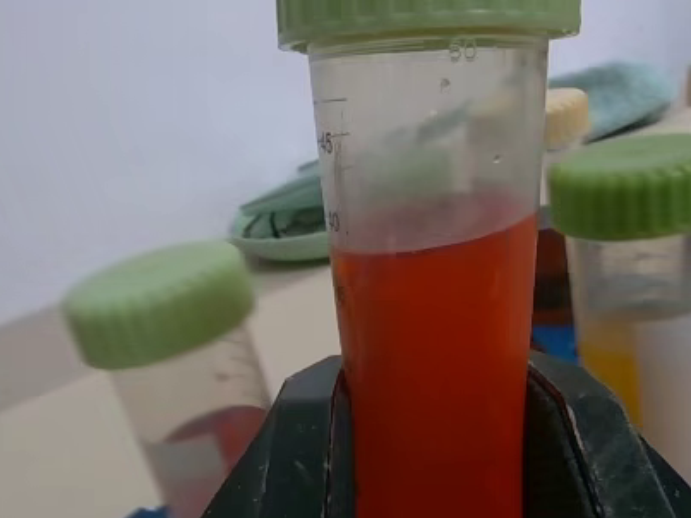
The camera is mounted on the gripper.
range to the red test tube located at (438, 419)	78mm
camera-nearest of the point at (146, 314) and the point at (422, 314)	The point at (422, 314)
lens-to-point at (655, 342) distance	128mm
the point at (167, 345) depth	121mm
